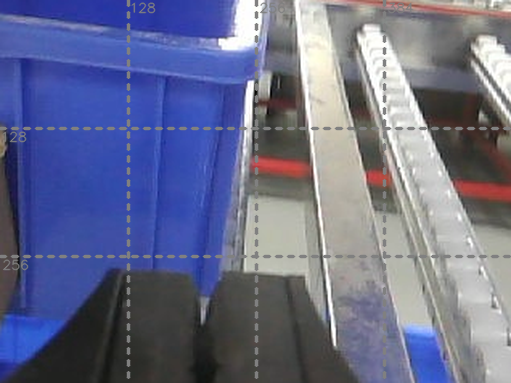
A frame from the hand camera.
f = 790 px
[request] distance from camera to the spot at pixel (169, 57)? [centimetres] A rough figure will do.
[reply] 33 centimetres
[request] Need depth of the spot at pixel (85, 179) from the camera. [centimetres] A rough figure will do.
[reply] 38 centimetres
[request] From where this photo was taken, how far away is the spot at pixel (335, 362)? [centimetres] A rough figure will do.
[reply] 10 centimetres
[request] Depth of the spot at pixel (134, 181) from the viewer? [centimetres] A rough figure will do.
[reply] 38 centimetres
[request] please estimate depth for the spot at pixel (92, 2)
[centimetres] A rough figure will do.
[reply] 77 centimetres
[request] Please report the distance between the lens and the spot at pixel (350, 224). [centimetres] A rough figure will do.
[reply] 53 centimetres
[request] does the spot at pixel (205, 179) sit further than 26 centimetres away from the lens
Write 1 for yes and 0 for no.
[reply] 1
